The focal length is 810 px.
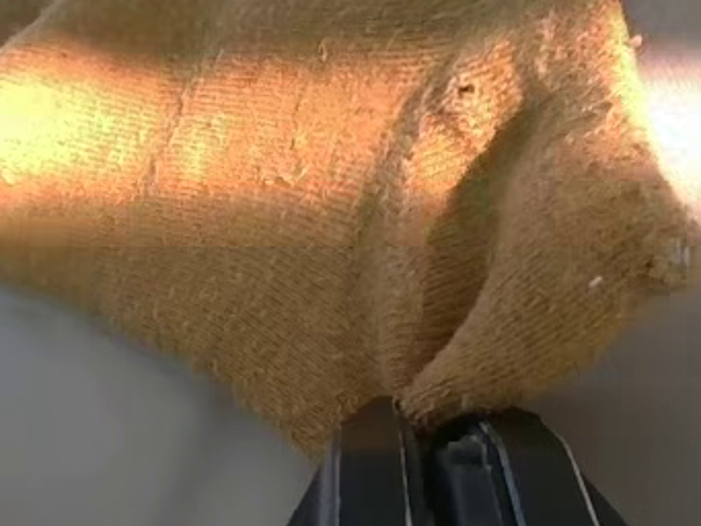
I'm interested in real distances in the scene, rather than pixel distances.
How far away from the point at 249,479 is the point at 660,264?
6.2 cm

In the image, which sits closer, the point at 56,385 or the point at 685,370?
the point at 685,370

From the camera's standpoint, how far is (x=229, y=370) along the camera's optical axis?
0.379ft

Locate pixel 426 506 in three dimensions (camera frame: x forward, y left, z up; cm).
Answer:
(7.1, -0.7, -2.2)

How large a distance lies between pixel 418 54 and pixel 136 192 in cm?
5.3

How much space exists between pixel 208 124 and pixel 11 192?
0.04m

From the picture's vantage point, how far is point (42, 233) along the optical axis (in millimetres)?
150

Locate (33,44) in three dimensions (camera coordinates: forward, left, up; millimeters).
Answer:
(161, 61, 42)

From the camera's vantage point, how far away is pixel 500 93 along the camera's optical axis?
0.10 meters

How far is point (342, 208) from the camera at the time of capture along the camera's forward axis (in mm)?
113

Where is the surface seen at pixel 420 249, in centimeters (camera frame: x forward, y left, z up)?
(10.0, -0.8, 0.1)

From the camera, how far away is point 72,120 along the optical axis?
0.15 metres

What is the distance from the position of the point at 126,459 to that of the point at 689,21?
0.339 feet

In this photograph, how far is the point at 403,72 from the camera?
0.386ft

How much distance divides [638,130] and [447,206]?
0.92 inches

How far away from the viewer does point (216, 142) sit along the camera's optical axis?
133mm

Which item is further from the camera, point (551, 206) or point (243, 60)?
point (243, 60)

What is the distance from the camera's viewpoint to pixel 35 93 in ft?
0.51

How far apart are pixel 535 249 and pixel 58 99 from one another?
0.10 meters

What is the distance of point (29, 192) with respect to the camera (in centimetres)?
15.1

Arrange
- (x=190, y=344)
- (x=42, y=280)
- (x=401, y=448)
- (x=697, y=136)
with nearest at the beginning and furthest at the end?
(x=401, y=448) → (x=697, y=136) → (x=190, y=344) → (x=42, y=280)

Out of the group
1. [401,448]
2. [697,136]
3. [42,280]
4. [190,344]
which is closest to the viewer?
[401,448]

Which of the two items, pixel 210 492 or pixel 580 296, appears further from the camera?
pixel 210 492
